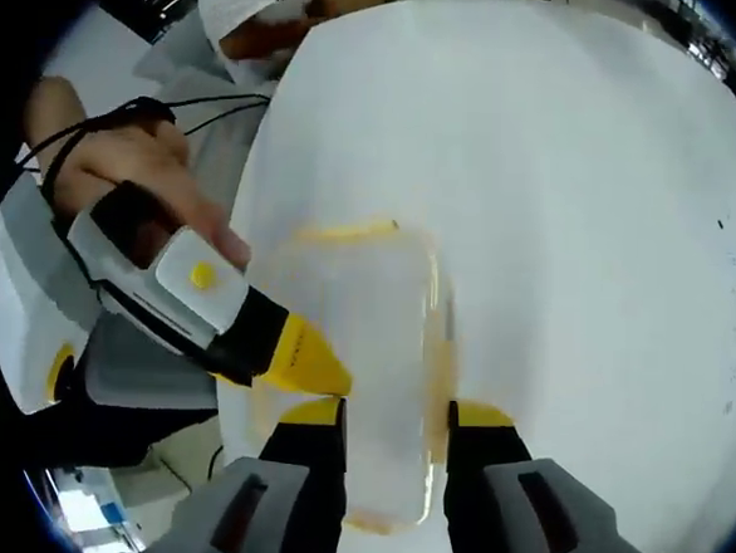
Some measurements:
(1) Find the real distance, not the image one, between the spot at pixel (216, 339) and the container near (361, 318).
A: 47 centimetres B: 8 centimetres C: 26 centimetres D: 14 centimetres
Solution: D: 14 centimetres
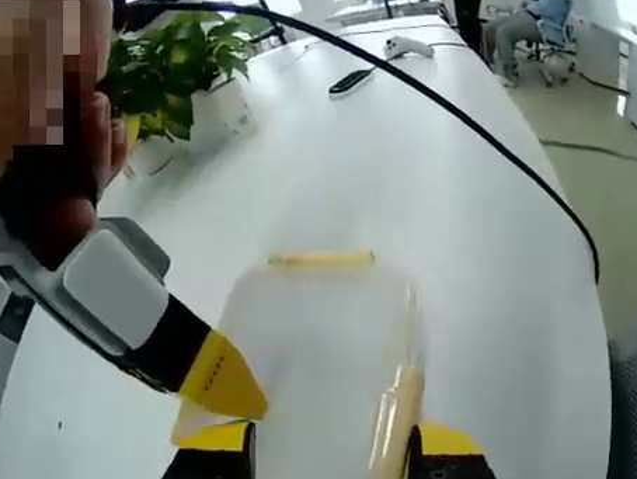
(2) Find the real distance, not the image one, between the potted plant near (176, 59) and the white table near (451, 208).
A: 48 centimetres B: 99 centimetres
Solution: A: 48 centimetres
